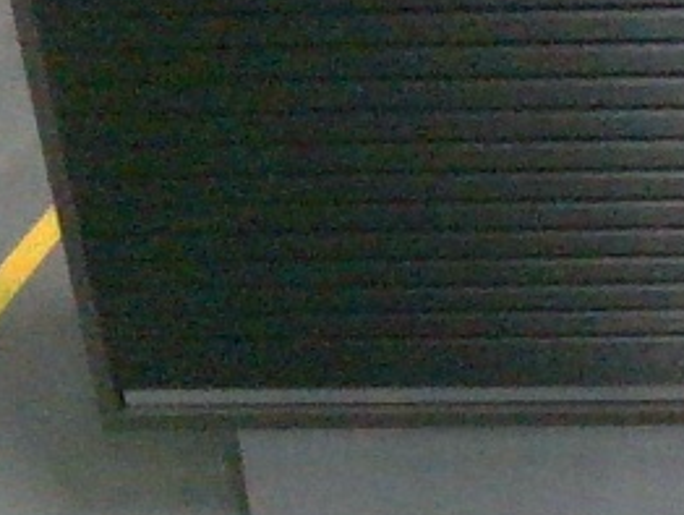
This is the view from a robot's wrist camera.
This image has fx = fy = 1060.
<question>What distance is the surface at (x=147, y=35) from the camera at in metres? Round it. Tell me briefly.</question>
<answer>Relative to the camera, the surface at (x=147, y=35) sits at a depth of 0.74 m.</answer>
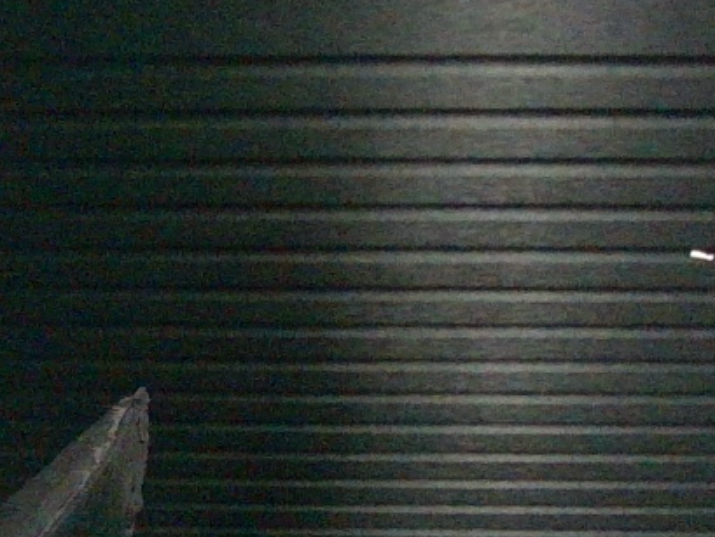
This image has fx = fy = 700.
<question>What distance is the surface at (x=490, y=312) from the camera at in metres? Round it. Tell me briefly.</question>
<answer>Relative to the camera, the surface at (x=490, y=312) sits at a depth of 0.33 m.</answer>
